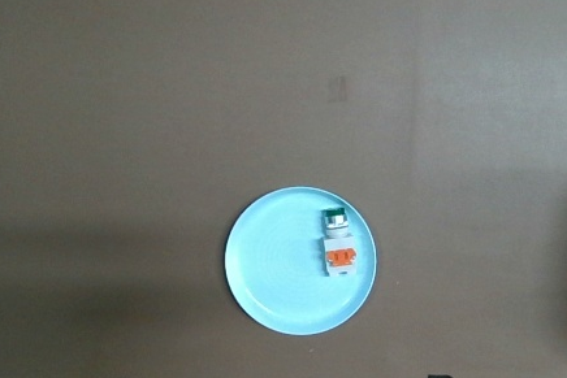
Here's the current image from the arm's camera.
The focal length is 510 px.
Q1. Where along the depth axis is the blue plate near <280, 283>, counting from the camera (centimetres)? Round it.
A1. 63 centimetres

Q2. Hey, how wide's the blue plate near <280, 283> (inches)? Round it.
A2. 7 inches

